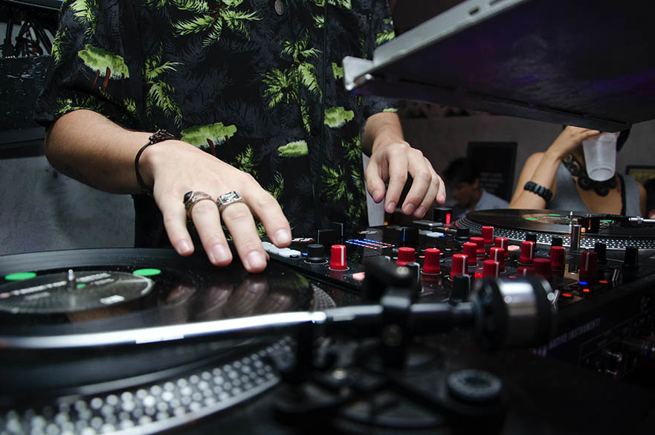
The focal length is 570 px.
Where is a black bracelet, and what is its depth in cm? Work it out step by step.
Pixel: (151, 141)
Edges: (139, 186), (160, 129)
Size in pixels = sqrt((160 - 139)**2 + (186 - 129)**2) = 61 px
Real size ~ 6.3 cm
Depth = focal length * real size / size in pixels = 570 * 6.3 / 61 = 58.9 cm
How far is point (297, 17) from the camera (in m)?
0.890
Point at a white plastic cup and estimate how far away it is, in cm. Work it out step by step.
Pixel: (601, 156)
Edges: (598, 181), (603, 133)
Size in pixels = sqrt((603 - 598)**2 + (181 - 133)**2) = 48 px
Real size ~ 10.0 cm
Depth = focal length * real size / size in pixels = 570 * 10.0 / 48 = 118.8 cm
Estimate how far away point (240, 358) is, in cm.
36.8
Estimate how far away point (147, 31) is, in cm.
74.7
